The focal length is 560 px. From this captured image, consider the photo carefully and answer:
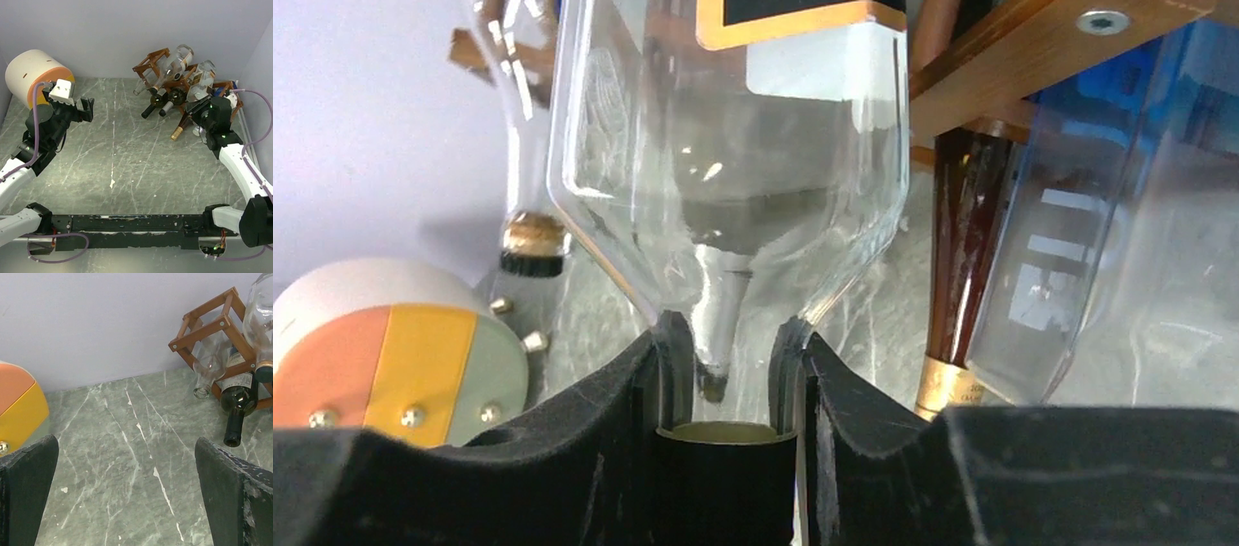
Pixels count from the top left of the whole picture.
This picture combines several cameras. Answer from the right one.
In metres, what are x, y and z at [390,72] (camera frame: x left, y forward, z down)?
(0.323, 0.489, -0.179)

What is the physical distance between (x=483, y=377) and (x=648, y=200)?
1.890 feet

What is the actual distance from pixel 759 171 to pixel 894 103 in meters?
0.03

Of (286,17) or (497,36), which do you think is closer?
(497,36)

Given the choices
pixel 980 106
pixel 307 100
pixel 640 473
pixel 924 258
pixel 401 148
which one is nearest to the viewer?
pixel 640 473

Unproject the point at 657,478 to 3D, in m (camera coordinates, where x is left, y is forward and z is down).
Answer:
(0.019, 0.111, 0.041)

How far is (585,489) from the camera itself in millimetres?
70

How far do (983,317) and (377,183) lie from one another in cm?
67.7

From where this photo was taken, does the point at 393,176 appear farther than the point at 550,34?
Yes

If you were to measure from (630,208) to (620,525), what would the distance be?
6.1cm

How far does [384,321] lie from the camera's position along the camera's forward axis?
530mm

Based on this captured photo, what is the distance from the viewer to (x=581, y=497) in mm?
69

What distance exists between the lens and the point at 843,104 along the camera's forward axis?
0.355 feet

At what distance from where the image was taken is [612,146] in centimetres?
11.5

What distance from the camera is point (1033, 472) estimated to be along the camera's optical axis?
0.105 ft

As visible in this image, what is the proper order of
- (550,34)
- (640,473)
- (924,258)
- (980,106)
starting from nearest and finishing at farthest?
(640,473) < (980,106) < (550,34) < (924,258)

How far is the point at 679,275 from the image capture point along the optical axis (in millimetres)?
119

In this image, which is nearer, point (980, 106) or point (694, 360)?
point (694, 360)

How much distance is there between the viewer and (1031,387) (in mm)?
151

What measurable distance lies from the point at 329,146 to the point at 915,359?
598mm

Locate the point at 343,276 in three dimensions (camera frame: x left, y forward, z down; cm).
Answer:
(44.2, 59.4, 0.5)

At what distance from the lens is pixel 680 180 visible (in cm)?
11.4

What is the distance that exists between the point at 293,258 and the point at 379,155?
0.27 meters
